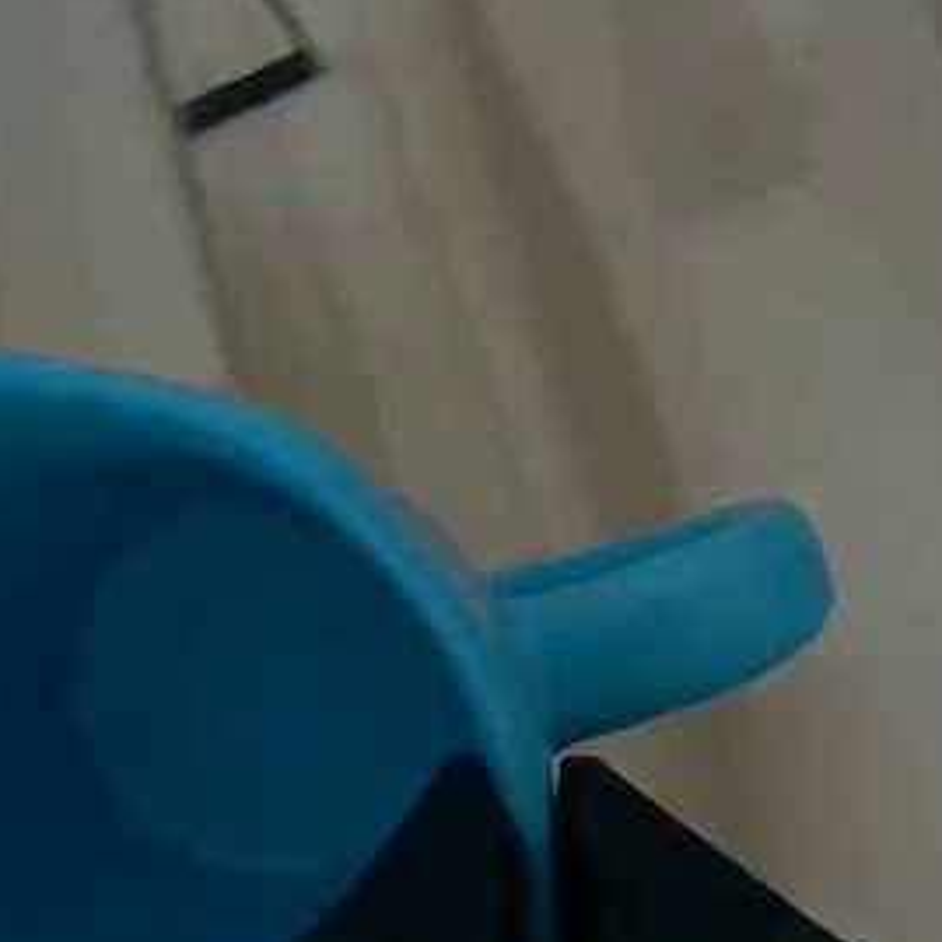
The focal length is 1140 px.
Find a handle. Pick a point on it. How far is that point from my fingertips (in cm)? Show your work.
Where the fingertips would meet: pixel (543, 823), depth ≈ 11.0 cm
Handle: pixel (688, 597), depth ≈ 11.1 cm
Forward = object depth − fingertip depth = 11.1 − 11.0 = 0.1 cm
Right of the fingertips ≈ 1.4 cm
Down from the fingertips ≈ -2.2 cm
Distance = √(forward² + right² + down²) = √(0.1² + 1.4² + (-2.2)²) = 2.6 cm
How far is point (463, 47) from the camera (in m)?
0.373
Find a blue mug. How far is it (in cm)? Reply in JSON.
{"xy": [43, 740], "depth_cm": 15.5}
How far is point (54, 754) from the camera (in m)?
0.156
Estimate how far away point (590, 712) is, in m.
0.111
